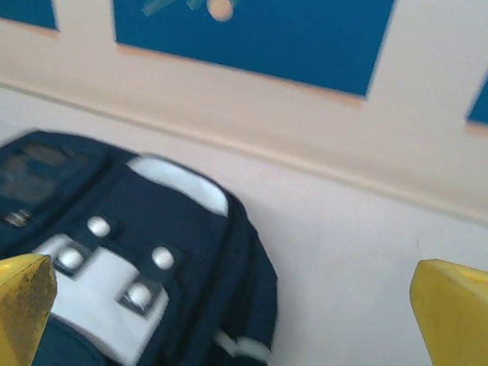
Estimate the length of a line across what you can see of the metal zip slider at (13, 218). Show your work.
Physical size ≈ 1.9 cm
Endpoints: (5, 218), (28, 218)
Size in pixels = 28 − 5 = 23 px
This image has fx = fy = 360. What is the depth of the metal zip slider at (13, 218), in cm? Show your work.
Depth = focal length × physical size / size in pixels = 360 × 1.9 / 23 = 29.7 cm
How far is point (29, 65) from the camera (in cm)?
71.9
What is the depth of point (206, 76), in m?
0.579
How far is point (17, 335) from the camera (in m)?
0.080
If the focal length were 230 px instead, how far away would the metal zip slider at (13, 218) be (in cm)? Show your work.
Depth = focal length × physical size / size in pixels = 230 × 1.9 / 23 = 19.0 cm
